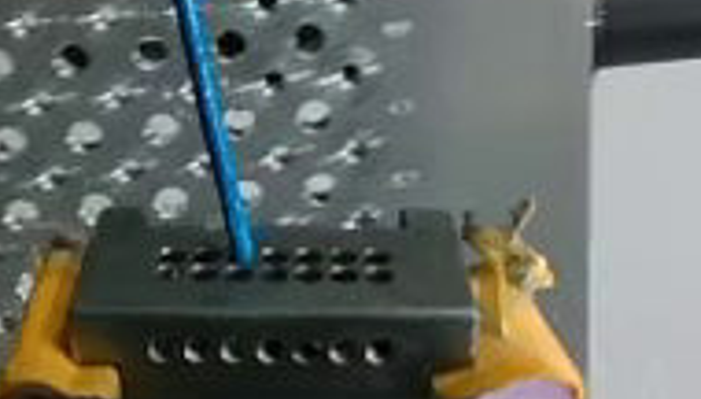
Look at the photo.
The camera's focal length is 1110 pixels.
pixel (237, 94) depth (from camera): 31 centimetres
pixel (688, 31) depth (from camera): 35 centimetres
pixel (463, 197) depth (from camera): 32 centimetres
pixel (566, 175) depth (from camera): 32 centimetres
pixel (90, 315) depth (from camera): 12 centimetres
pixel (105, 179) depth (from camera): 31 centimetres
